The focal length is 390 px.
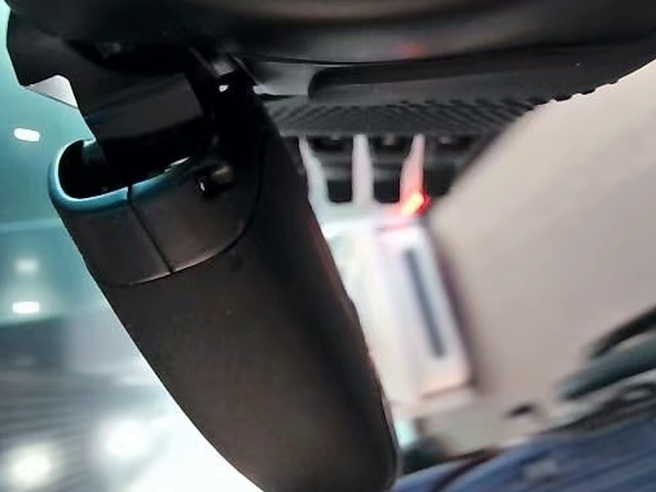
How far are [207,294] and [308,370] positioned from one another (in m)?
0.03

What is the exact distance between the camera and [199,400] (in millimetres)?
76

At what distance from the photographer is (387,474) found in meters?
0.09

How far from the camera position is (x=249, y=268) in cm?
6.2

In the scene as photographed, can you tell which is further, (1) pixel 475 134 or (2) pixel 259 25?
(1) pixel 475 134

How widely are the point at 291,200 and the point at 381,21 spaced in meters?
0.03

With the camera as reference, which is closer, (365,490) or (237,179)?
(237,179)

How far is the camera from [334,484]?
0.08 metres

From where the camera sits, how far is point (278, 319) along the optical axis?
69mm

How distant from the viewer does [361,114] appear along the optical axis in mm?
70

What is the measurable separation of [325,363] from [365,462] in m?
0.03

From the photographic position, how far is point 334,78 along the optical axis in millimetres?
59

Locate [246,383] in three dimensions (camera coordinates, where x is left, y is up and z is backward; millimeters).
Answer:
(15, -26, -73)

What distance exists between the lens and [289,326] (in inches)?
2.77

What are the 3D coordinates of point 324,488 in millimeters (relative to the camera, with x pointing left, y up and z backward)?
(1, -54, -85)

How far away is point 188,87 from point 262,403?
0.186ft

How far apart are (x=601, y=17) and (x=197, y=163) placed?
58 millimetres

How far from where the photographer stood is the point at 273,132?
0.06 m

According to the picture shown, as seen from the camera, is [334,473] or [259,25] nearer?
[259,25]

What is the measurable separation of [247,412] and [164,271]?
34mm

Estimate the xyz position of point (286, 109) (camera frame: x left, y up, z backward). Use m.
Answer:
(0.007, 0.024, -0.071)
